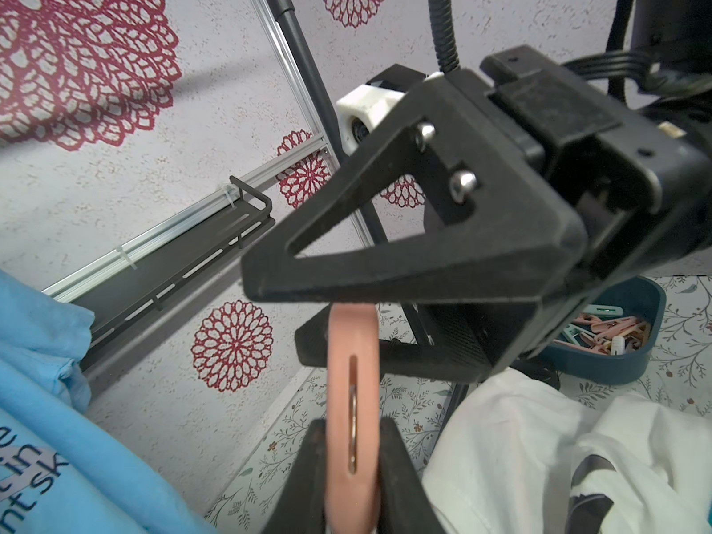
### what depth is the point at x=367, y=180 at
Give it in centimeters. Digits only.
8.5

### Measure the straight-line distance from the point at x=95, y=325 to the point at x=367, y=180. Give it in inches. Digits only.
17.1

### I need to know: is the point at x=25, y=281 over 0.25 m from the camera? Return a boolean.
True

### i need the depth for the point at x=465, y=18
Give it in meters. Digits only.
0.499

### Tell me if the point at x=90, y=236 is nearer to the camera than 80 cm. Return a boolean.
True

